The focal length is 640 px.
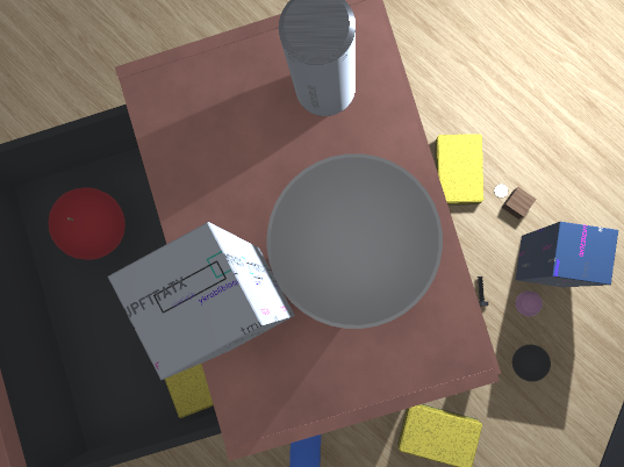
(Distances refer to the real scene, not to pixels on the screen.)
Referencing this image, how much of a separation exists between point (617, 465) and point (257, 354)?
70.5cm

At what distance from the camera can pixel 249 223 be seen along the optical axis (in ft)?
1.874

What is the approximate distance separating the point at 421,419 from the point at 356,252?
50.3 cm

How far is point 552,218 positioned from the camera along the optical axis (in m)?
1.019

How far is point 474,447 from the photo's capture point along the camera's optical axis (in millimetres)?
954

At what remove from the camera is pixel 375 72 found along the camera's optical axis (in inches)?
22.71

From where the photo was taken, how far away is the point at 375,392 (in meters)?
0.549

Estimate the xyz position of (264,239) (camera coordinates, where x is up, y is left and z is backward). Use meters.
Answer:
(-0.006, 0.042, -0.569)

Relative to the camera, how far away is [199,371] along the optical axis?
68.5 cm

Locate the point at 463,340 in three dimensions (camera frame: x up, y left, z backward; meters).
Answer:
(-0.093, -0.130, -0.548)

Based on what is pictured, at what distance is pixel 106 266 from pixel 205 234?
399 millimetres

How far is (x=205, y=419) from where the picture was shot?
66.8 centimetres

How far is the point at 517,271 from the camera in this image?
100.6 centimetres
